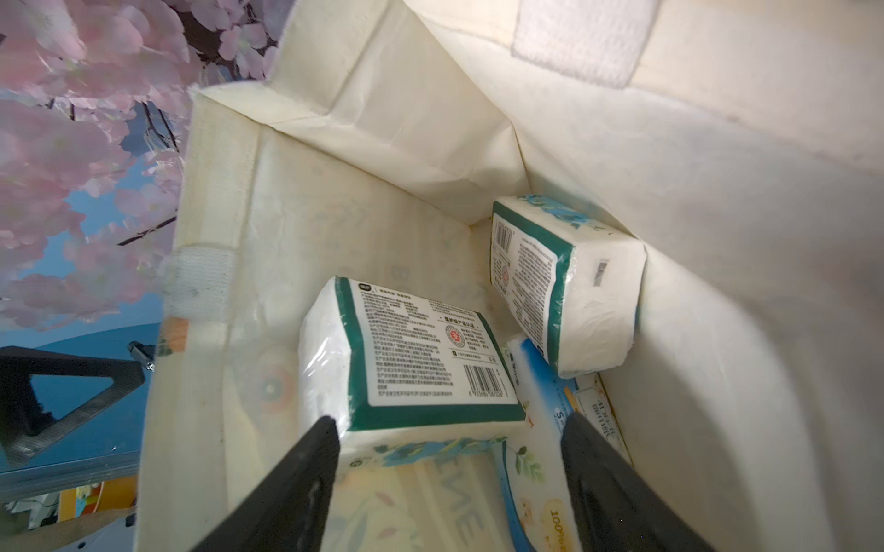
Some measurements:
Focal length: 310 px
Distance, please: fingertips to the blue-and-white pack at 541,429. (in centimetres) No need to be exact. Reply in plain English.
About 15cm.
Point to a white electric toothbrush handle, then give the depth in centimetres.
I can't answer that: there isn't a white electric toothbrush handle in the photo.
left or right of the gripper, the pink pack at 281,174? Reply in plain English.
I'd need a view that shows the pink pack, and this one doesn't.
